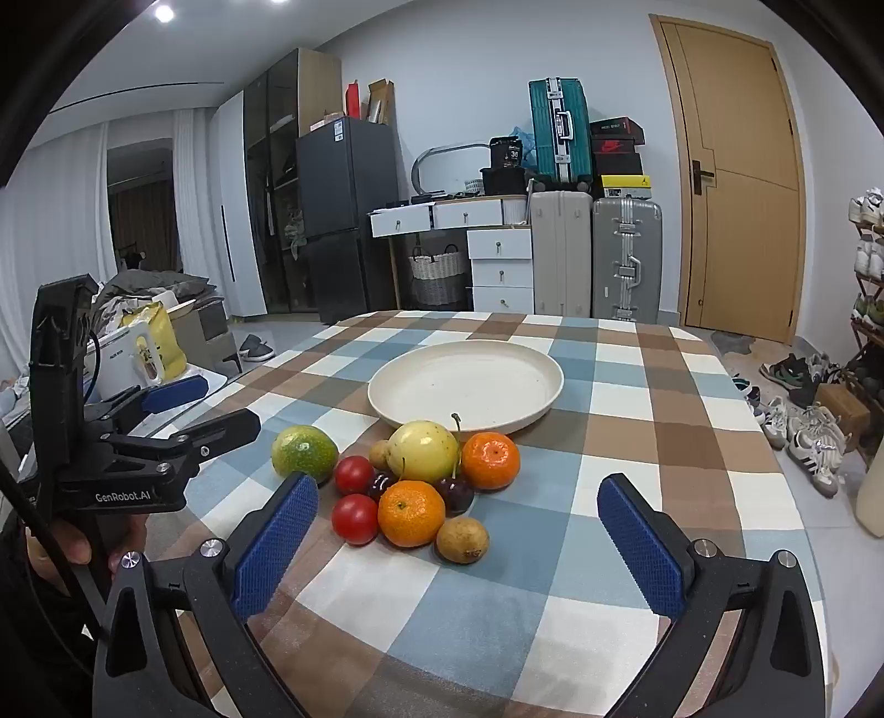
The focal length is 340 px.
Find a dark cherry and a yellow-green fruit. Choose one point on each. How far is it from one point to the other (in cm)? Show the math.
Dark cherry: pixel (385, 479), depth ≈ 21.0 cm
Yellow-green fruit: pixel (421, 449), depth ≈ 21.1 cm
Offset across the image ≈ 3.2 cm
Depth offset = 21.1 - 21.0 = 0.1 cm
Straight-line distance = sqrt(offset across the image^2 + depth offset^2) = sqrt(3.2^2 + 0.1^2) = 3.2 cm
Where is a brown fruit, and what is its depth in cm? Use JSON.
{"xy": [462, 539], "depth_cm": 16.6}
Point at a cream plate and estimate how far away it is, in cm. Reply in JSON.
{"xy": [501, 387], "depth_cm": 34.9}
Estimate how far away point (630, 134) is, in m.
1.190
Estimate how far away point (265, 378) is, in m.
0.452
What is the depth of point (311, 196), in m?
1.870
